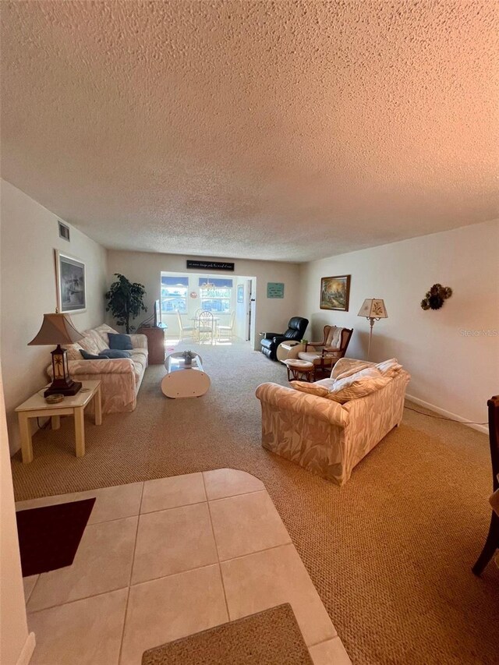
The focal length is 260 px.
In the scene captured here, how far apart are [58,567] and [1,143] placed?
2.54 meters

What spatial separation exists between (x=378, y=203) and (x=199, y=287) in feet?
25.1

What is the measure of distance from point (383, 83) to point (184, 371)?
330 cm

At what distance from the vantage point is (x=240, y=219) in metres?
3.14

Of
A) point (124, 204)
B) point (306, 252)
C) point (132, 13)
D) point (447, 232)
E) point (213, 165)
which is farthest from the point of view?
point (306, 252)

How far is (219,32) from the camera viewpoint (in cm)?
92

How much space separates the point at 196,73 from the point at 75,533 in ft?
8.24

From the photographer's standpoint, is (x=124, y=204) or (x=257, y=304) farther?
(x=257, y=304)

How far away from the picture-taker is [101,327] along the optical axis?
4691 millimetres

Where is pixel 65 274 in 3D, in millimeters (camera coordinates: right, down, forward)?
(-2416, -759, 3367)

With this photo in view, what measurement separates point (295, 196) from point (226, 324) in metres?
7.69

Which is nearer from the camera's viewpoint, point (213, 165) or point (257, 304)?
point (213, 165)

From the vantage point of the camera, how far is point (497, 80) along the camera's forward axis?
1097mm

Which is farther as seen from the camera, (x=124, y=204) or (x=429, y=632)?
(x=124, y=204)

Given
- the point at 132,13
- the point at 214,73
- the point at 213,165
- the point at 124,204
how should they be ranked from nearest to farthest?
1. the point at 132,13
2. the point at 214,73
3. the point at 213,165
4. the point at 124,204

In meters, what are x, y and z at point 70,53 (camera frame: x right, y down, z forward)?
(-0.71, -1.11, 1.02)

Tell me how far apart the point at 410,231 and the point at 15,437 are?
16.4ft

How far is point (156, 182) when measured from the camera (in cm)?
219

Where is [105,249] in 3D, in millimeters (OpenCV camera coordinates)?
(-3050, -1752, 5426)

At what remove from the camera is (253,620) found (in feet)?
3.78

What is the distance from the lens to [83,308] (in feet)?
13.4

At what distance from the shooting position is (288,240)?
13.8 feet

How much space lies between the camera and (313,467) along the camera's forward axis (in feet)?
7.04
